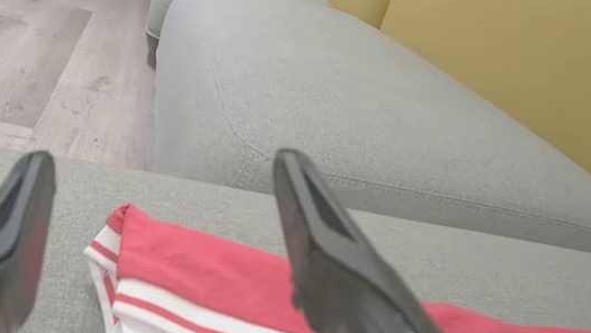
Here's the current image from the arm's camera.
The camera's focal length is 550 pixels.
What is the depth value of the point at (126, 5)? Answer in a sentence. Along the camera's viewing axis, the point at (126, 5) is 2.428 meters out.
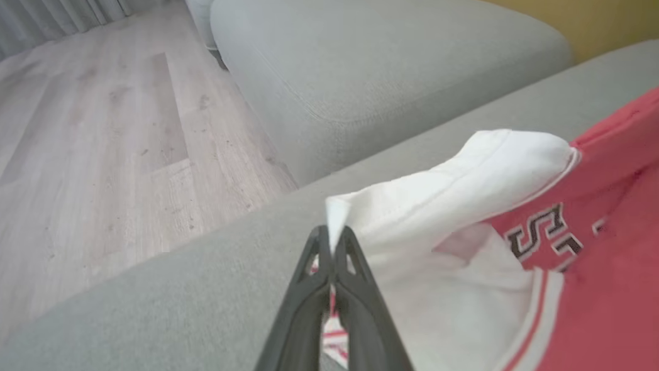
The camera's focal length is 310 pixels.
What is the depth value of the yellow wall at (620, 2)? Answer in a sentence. Along the camera's viewing axis, the yellow wall at (620, 2) is 0.554 meters out.
